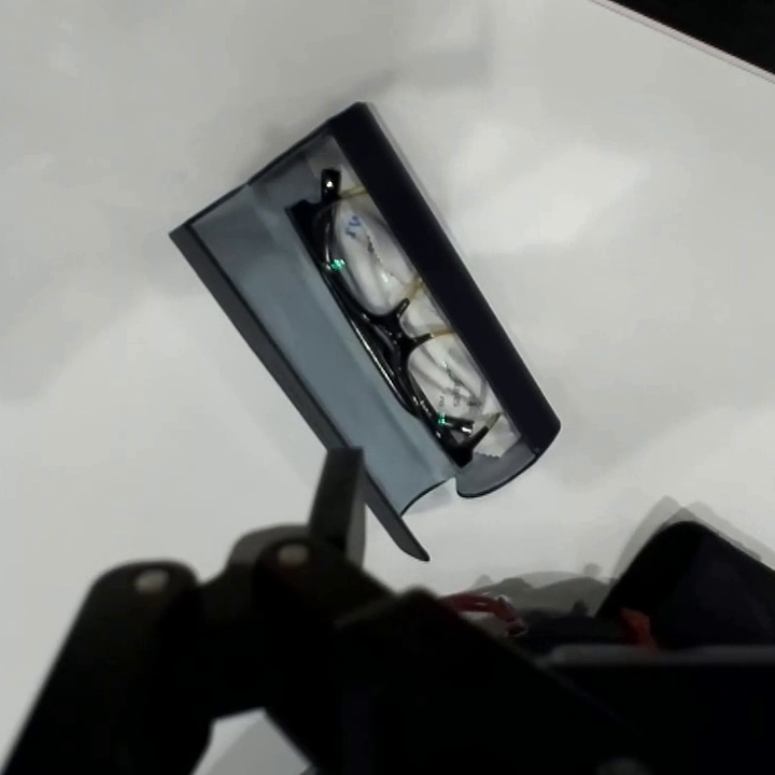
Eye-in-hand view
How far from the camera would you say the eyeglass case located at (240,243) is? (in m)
About 0.331 meters.
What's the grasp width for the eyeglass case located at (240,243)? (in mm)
Around 93 millimeters across.
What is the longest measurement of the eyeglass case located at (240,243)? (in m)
I'd guess 0.167 meters.
